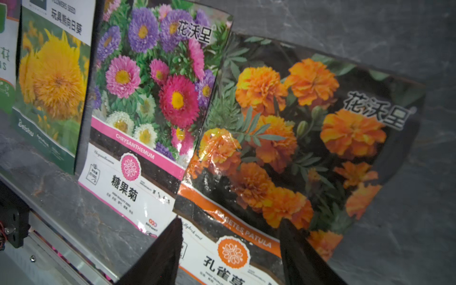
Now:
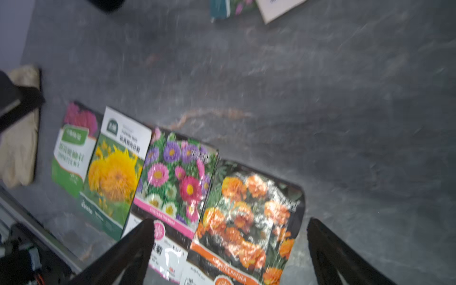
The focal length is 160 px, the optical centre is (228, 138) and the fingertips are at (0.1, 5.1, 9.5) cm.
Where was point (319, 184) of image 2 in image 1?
[446, 69]
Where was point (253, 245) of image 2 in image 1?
[290, 193]
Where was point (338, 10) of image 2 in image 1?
out of view
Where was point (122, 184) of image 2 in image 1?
[65, 92]
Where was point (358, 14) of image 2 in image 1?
out of view
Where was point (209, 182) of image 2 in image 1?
[212, 83]
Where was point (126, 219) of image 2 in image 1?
[77, 145]
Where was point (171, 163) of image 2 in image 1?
[143, 53]
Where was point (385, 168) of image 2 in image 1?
out of view
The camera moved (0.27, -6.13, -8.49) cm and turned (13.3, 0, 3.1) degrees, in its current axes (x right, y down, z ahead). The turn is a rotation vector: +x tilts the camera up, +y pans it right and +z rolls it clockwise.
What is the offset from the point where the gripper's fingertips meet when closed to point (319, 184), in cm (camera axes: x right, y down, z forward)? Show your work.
In image 1: (446, 69)
Lens distortion: small
Corrected for the turn = (446, 69) rotated by (-13.3, 0, -3.1) degrees = (427, 99)
Shift in x = 427 − 319 = 108 px
Pixels from centre = 427 − 228 = 199 px
Depth = (focal length × move right − pixels from centre × move ahead) / shift = (160 × 0.27 − 199 × (-8.49)) / 108 = (43.2 − (-1689.51)) / 108 = 1732.71 / 108 = 16.0 cm
Right of the camera ≈ 9.1 cm
Down from the camera ≈ 4.3 cm
From the fingertips = (right, down, depth) − fingertips = (9.1, 4.3, 16.0) − (0.1, 5.1, 9.5) = (9.0, -0.8, 6.5) cm
Would closing now pinch that exact spot? no
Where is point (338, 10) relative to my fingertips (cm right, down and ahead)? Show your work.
In image 1: out of view, so can't triangulate
Depth by eye ≈ 17.0 cm
Right of the camera ≈ 11.7 cm
Down from the camera ≈ -12.7 cm
From the fingertips = (right, down, depth) − fingertips = (11.7, -12.7, 17.0) − (0.1, 5.1, 9.5) = (11.6, -17.8, 7.5) cm
Would closing now pinch that exact spot? no
